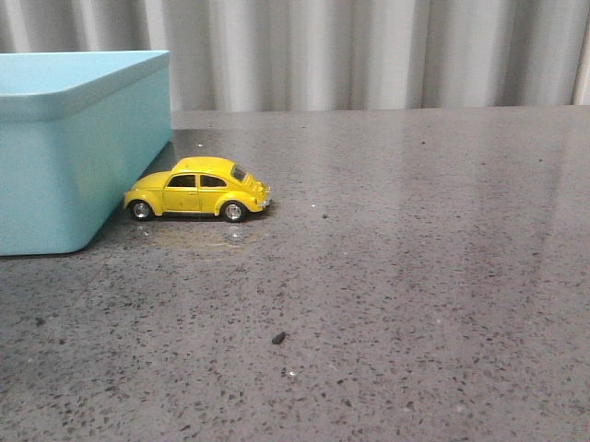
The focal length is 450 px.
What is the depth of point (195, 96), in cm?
75.6
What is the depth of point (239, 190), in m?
0.329
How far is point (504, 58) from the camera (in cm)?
78.2
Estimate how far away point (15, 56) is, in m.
0.523
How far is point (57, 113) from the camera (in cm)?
25.0
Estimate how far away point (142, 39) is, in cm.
78.6
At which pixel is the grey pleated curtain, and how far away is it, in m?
(317, 53), 0.690 m
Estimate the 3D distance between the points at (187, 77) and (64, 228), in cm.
51.4
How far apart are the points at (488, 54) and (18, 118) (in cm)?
66.2
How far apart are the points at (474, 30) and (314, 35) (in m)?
0.246
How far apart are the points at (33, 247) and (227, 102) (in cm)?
52.3
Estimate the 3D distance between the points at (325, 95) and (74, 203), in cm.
51.0
